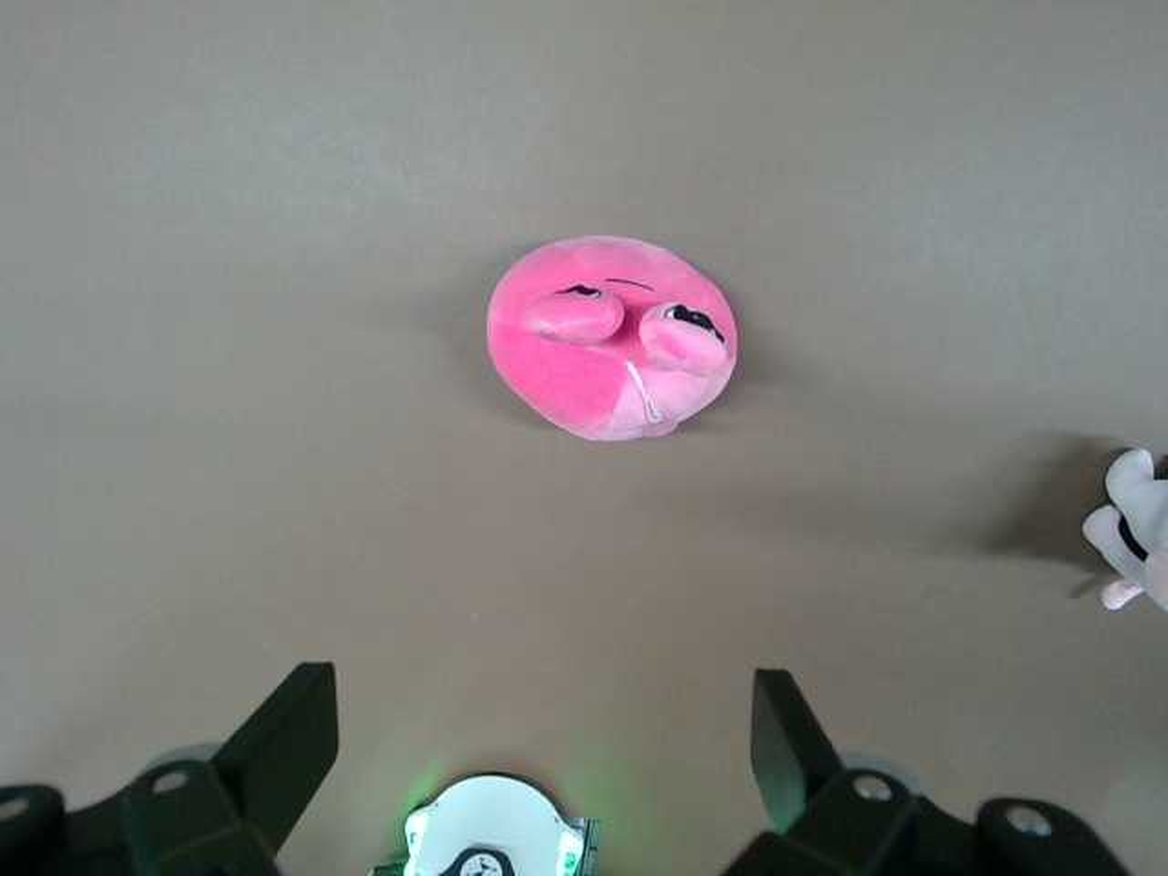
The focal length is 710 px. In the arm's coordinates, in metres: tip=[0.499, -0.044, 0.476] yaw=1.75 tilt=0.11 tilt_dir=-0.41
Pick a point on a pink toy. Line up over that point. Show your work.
Pink toy: at (610, 340)
Where the gripper would land: (605, 438)
Error right in the picture ≈ 0.007 m
Error up in the picture ≈ 0.076 m
Picture right, in the arm's axes = (cos(yaw), sin(yaw)) = (cos(1.75), sin(1.75)) = (-0.178, 0.984)
Picture up, in the arm's axes = (-sin(yaw), cos(yaw)) = (-0.984, -0.178)
Move = error right × picture right + error up × picture up = 0.007 × (-0.178, 0.984) + 0.076 × (-0.984, -0.178) = (-0.076, -0.007) m
Target = tip + move = (0.499, -0.044) + (-0.076, -0.007) = (0.423, -0.051) m
Length of the move = √((-0.076)² + (-0.007)²) = 0.076 m
Lined up to begin with (within 0.02 m)? 0.076 ≥ 0.02, so no
